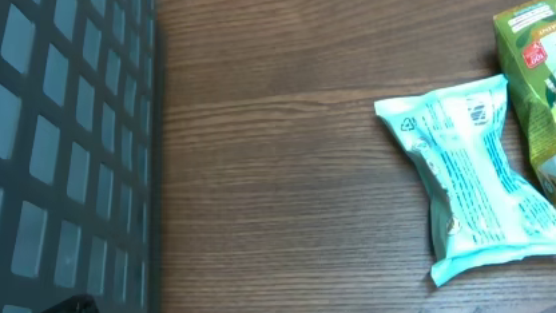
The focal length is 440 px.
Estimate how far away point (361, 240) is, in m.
0.283
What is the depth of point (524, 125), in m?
0.278
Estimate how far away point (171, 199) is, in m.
0.316
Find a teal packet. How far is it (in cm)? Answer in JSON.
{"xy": [497, 225], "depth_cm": 23.7}
